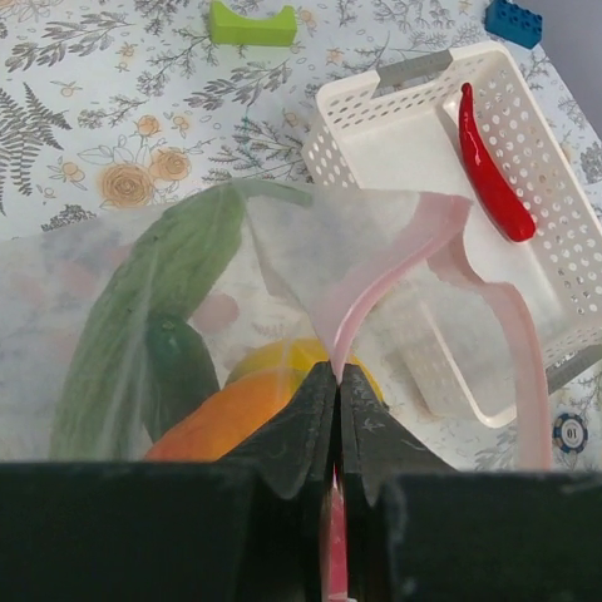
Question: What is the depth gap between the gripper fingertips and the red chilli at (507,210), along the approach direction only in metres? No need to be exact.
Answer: 0.33

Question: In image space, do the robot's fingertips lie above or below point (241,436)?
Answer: above

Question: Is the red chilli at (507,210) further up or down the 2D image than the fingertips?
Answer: up

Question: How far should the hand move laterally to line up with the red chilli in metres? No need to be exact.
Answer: right: 0.16

